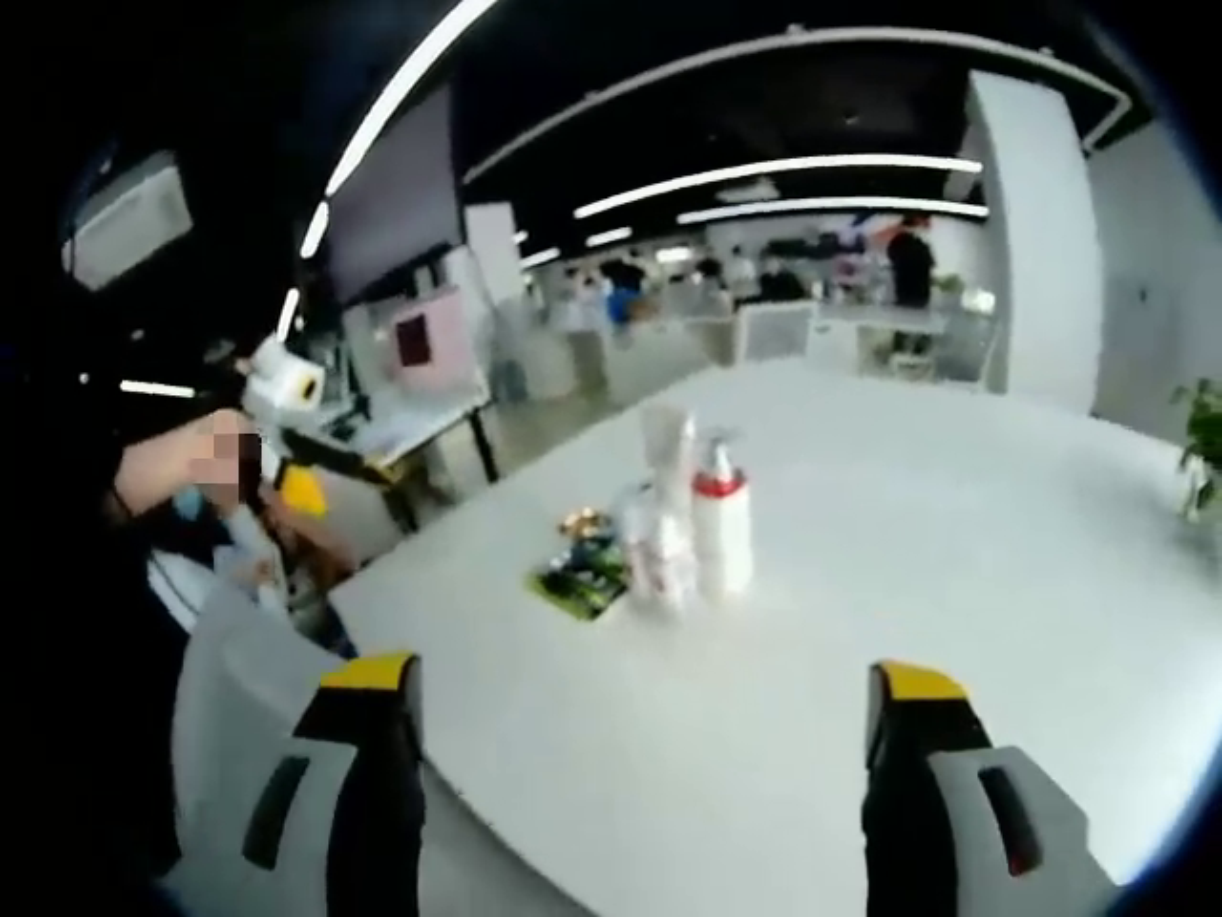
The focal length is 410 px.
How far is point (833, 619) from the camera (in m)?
0.319
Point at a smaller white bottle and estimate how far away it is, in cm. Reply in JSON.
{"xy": [718, 486], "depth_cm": 32.3}
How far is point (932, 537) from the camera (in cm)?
37.6
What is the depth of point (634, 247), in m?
4.257
